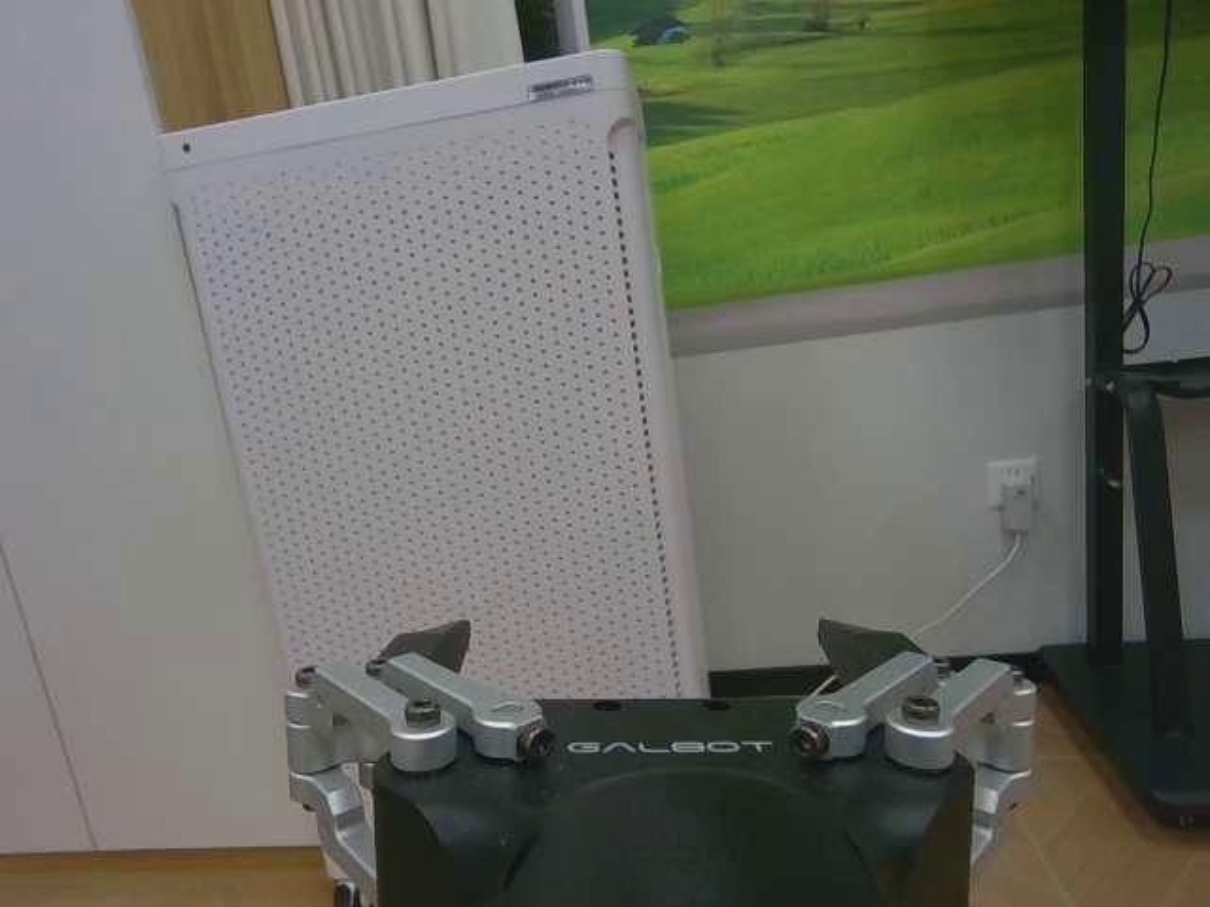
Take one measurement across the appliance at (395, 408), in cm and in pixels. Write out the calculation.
Actual span ≈ 53.9 cm
Edge pixels: (229, 432), (669, 370)
Span in the image = sqrt((669 - 229)^2 + (432 - 370)^2) = 444 px
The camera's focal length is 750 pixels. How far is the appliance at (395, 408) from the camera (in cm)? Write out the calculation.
Depth = focal length * actual span / span in the image = 750 * 53.9 / 444 = 91.0 cm
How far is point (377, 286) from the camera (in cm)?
84.1
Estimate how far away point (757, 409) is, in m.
1.341
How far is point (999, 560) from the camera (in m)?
1.339
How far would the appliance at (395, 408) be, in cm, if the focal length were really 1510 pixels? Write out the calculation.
Depth = focal length * actual span / span in the image = 1510 * 53.9 / 444 = 183.3 cm
